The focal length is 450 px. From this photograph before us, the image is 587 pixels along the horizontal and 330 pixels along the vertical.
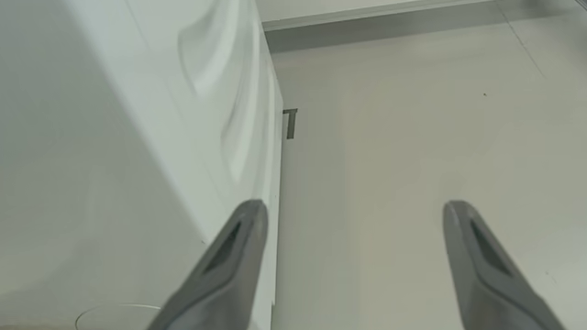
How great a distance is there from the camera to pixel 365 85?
77.5 cm

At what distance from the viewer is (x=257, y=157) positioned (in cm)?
48.6

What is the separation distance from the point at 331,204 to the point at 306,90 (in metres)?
0.282

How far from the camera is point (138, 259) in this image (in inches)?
13.24

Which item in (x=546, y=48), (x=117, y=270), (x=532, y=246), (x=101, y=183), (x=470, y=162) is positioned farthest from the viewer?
(x=546, y=48)

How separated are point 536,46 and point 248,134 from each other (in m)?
0.589

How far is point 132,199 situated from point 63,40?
4.17 inches

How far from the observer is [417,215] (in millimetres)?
541

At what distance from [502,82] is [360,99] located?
0.229 meters

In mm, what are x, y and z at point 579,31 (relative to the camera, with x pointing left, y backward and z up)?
(-510, -778, 241)

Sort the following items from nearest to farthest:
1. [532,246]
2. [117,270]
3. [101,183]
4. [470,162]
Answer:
1. [101,183]
2. [117,270]
3. [532,246]
4. [470,162]

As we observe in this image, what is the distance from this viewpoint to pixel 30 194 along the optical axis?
0.290 metres

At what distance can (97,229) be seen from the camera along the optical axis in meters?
0.313

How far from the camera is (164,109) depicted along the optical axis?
0.894 feet

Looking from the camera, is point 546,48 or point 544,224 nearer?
point 544,224

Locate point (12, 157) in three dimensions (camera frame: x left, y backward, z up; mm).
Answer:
(160, -270, 4)

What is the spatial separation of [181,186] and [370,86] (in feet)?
1.780

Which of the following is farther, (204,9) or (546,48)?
(546,48)

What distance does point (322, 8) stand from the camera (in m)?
0.814

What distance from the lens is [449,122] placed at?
661 millimetres

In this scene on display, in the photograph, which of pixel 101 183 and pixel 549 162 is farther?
pixel 549 162

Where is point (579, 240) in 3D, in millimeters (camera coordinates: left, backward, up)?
(-317, -464, -83)

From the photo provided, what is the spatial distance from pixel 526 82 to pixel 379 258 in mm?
410
